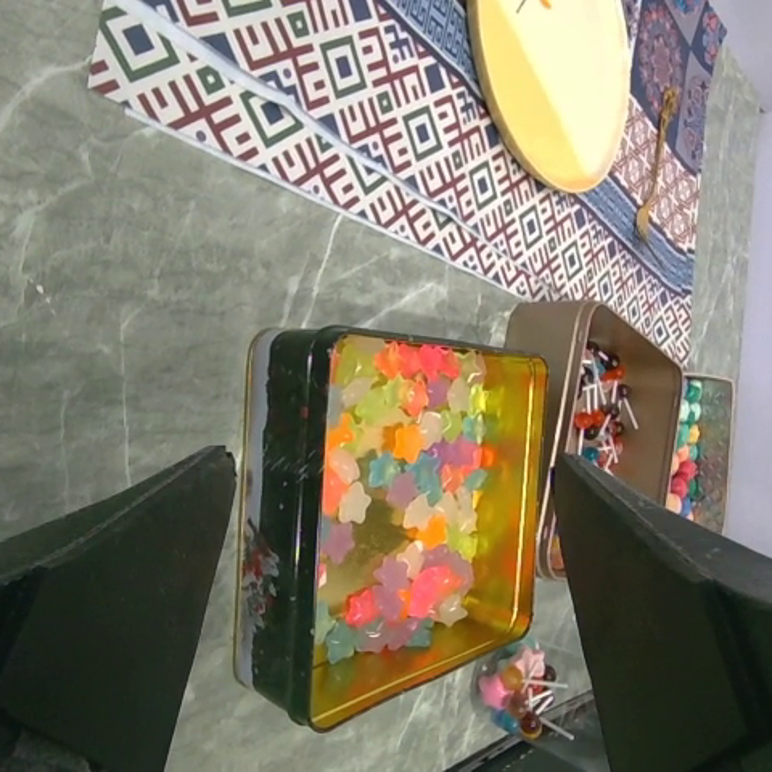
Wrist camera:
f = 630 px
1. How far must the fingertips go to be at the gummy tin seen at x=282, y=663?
My estimate: 16cm.
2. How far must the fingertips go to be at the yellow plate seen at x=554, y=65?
My estimate: 40cm.
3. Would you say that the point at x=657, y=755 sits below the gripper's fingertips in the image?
Yes.
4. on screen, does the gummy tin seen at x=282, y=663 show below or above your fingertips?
In the picture, the gummy tin seen at x=282, y=663 is below the fingertips.
